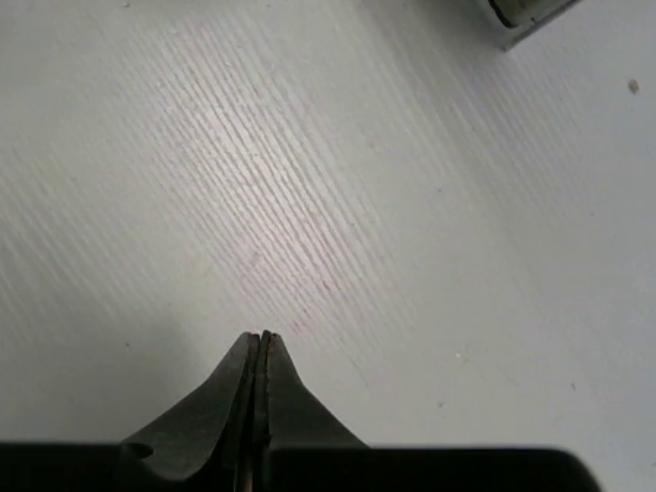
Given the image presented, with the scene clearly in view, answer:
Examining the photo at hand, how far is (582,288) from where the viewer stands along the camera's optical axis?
0.283 meters

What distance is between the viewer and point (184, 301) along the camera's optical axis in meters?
0.235

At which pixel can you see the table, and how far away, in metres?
[110, 189], 0.229 metres

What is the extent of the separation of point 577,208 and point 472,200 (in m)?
0.055

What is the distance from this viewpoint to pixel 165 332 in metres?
0.233

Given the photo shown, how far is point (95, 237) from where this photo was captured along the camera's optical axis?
0.227 metres

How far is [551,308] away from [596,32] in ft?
0.441

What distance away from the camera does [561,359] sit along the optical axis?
27.9 cm

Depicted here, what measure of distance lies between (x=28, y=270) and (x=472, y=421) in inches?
8.10

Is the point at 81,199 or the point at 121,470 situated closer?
the point at 121,470

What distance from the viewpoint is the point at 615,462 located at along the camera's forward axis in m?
0.285

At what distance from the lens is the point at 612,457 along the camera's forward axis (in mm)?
285

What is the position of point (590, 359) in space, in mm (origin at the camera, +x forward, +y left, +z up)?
(283, -127, -56)

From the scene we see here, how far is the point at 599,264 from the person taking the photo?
11.26 inches

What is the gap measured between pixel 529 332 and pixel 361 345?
8.3 cm

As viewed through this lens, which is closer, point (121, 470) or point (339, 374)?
point (121, 470)

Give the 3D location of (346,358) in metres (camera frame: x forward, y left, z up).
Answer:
(0.252, -0.008, -0.050)

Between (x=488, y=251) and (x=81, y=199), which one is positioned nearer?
(x=81, y=199)
